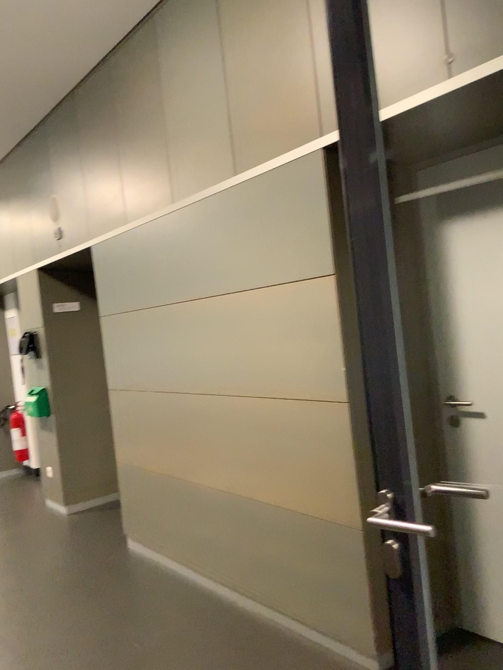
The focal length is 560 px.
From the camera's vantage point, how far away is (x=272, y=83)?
2.29 m

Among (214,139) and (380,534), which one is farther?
(214,139)

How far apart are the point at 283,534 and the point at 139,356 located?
1.42 meters

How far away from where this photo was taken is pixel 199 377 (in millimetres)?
2912

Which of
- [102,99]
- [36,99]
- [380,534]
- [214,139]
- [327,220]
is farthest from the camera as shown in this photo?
[36,99]

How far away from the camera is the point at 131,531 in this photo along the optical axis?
3.69 m

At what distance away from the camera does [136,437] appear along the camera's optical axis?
139 inches

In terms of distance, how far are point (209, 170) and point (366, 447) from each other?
1.49 m

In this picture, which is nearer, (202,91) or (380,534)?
(380,534)

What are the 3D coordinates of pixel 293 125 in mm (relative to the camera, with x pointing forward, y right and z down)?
(2229, 163, -828)

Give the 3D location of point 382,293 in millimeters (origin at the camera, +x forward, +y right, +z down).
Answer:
(1088, 253, -78)

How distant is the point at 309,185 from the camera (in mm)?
2195

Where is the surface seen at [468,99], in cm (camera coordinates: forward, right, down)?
(176, 68, -74)

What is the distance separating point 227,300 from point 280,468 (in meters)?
0.82

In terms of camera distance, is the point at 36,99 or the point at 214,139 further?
the point at 36,99

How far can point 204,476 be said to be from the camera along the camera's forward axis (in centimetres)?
297

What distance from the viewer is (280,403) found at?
8.05 feet

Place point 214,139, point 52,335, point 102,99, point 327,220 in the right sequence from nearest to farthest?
1. point 327,220
2. point 214,139
3. point 102,99
4. point 52,335

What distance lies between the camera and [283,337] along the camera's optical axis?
240 centimetres

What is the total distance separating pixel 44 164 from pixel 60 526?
9.14ft

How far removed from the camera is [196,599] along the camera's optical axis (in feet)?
9.67

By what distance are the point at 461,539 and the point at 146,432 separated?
6.14 feet

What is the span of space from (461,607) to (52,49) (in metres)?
3.56
